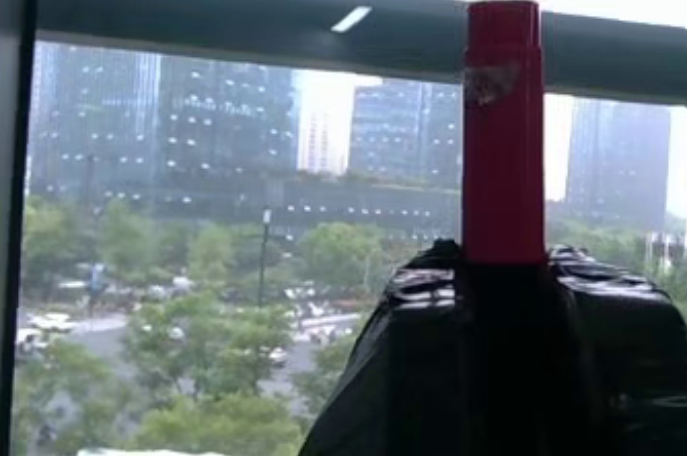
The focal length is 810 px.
<question>How long would the red-ended pen at pixel (x=500, y=130) be if I held it up to a ruler? Reply in plain English.</question>
<answer>The physical length of the red-ended pen at pixel (x=500, y=130) comes to roughly 3.0 cm.</answer>
<question>Report the depth value at the red-ended pen at pixel (x=500, y=130). Reply in plain English.</question>
<answer>From the viewpoint of this photo, the red-ended pen at pixel (x=500, y=130) is 9.1 cm away.</answer>
